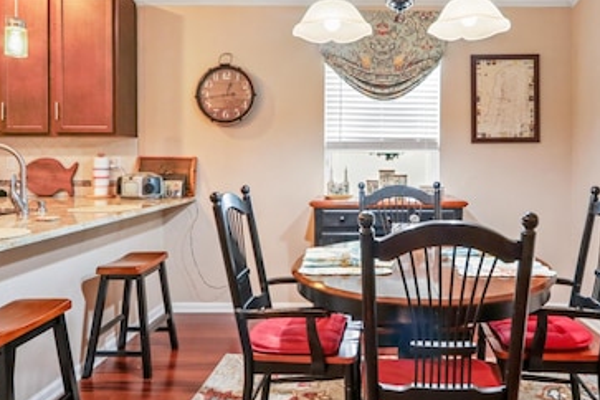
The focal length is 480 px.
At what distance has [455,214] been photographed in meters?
3.34

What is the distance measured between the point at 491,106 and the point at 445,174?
0.67 metres

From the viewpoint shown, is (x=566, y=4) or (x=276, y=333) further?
(x=566, y=4)

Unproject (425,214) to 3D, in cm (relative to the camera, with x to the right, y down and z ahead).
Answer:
(84, 9, 307)

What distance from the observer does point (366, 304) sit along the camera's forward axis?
1306 mm

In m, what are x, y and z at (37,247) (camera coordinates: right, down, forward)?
(-1.22, 0.21, 2.58)

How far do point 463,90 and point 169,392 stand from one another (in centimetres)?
289

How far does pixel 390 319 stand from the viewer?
1517mm

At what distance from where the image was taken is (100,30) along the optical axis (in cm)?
378

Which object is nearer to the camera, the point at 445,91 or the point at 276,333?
the point at 276,333

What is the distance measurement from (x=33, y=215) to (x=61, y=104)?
4.31ft

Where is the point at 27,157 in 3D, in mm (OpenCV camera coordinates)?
(-2138, -362, 4301)

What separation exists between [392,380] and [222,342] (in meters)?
2.07

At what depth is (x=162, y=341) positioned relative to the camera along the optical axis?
357 cm

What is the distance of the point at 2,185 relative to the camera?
434 centimetres

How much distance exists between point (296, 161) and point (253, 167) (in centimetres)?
36

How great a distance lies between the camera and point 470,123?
12.1ft

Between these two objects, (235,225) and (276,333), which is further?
(235,225)

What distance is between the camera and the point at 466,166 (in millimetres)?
3725

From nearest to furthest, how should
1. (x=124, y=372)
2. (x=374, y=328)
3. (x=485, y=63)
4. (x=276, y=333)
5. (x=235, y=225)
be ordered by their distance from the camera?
(x=374, y=328) → (x=276, y=333) → (x=235, y=225) → (x=124, y=372) → (x=485, y=63)

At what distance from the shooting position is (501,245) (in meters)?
1.17

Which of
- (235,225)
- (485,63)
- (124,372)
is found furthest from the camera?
(485,63)

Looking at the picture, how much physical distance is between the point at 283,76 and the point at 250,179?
877 millimetres
